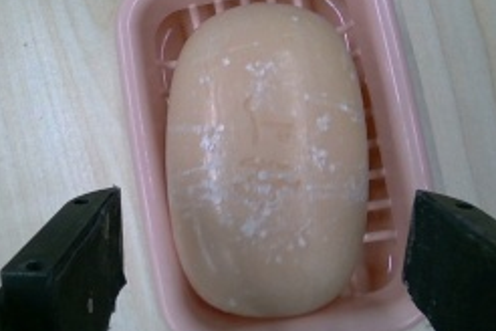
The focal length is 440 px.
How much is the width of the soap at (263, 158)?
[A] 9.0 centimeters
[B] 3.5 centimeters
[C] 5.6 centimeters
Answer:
[C]
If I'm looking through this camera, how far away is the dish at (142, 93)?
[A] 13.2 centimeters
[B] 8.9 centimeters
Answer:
[A]
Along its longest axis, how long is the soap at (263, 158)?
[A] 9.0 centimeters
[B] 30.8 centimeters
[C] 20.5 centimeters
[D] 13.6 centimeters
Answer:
[A]
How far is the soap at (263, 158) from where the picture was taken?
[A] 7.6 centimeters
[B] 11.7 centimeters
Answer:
[B]
